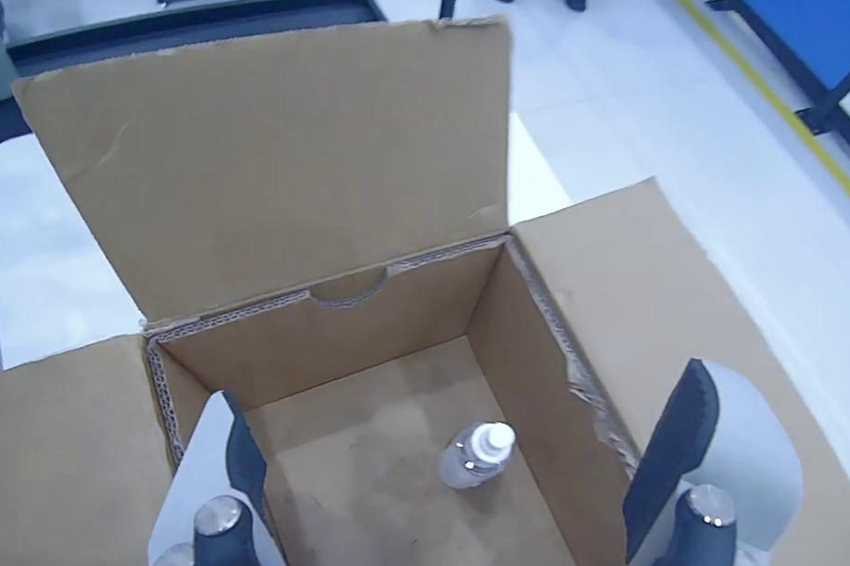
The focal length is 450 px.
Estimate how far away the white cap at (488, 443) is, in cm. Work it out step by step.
True size ≈ 2.9 cm
Opposite edges: (469, 443), (514, 443)
Apparent size = 514 - 469 = 45 px
Depth = focal length · true size / apparent size = 450 · 2.9 / 45 = 29.0 cm
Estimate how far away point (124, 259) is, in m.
0.21
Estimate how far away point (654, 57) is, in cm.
173.8
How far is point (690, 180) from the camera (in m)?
1.51
